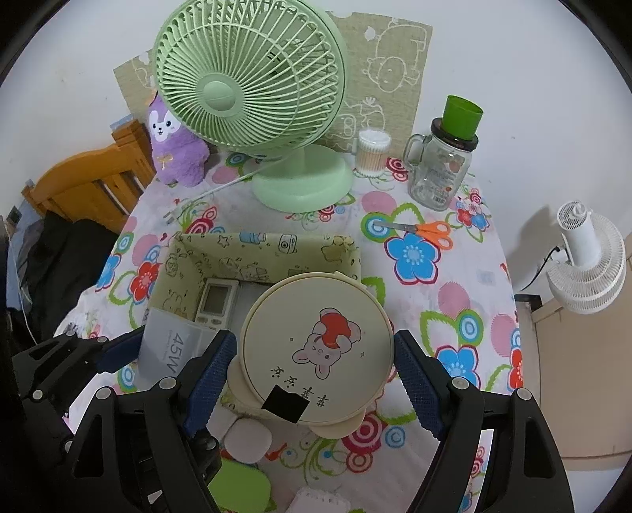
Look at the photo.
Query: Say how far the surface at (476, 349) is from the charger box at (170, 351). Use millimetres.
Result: 332 mm
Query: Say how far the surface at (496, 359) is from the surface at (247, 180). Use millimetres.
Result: 498 mm
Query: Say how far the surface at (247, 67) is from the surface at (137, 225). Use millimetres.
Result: 389 mm
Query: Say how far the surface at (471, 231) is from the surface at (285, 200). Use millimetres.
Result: 314 mm
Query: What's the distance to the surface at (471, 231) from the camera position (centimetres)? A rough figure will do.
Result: 35 cm
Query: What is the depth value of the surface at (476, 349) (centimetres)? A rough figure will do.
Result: 26 cm
